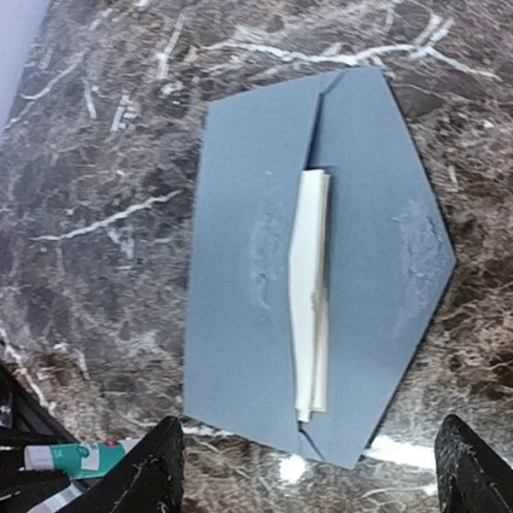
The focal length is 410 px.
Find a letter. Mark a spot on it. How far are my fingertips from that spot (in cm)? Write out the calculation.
Where the fingertips would meet: pixel (310, 438), depth: about 9.4 cm
Letter: pixel (312, 295), depth: about 21.3 cm
Ahead = object depth - fingertip depth = 21.3 - 9.4 = 11.9 cm
Right of the fingertips: about 0.1 cm
Down from the fingertips: about -1.8 cm
Straight-line distance = sqrt(ahead^2 + right^2 + down^2) = sqrt(11.9^2 + 0.1^2 + (-1.8)^2) = 12.0 cm
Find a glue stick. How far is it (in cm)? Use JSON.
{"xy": [79, 458], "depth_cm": 20.0}
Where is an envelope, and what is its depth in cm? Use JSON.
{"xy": [248, 275], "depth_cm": 23.6}
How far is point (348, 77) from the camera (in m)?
0.229
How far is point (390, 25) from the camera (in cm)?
22.3
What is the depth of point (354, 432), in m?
0.189
